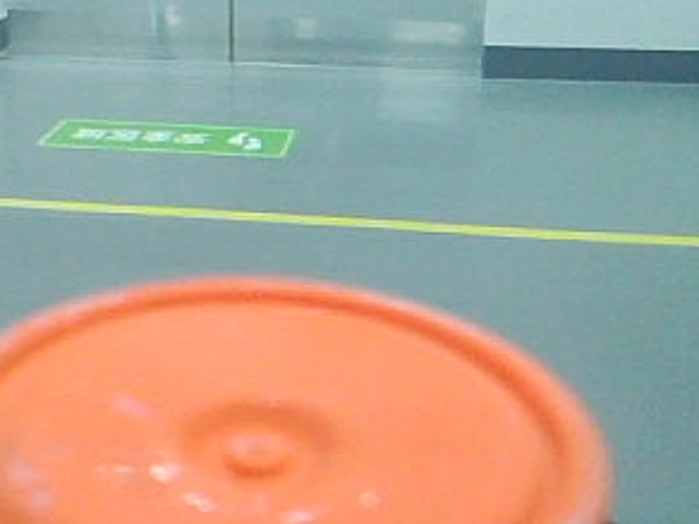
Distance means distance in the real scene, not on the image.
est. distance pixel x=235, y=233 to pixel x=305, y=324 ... 279 cm
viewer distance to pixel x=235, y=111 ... 387 cm
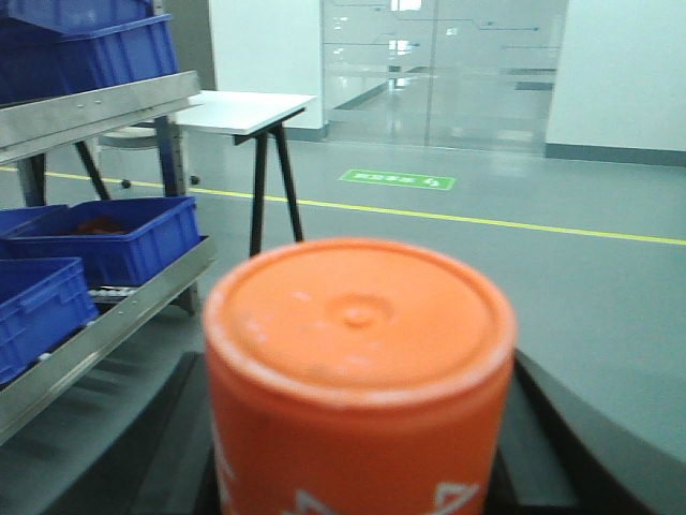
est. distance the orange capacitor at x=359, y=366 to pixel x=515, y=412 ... 5 cm
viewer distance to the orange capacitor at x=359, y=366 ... 7 cm
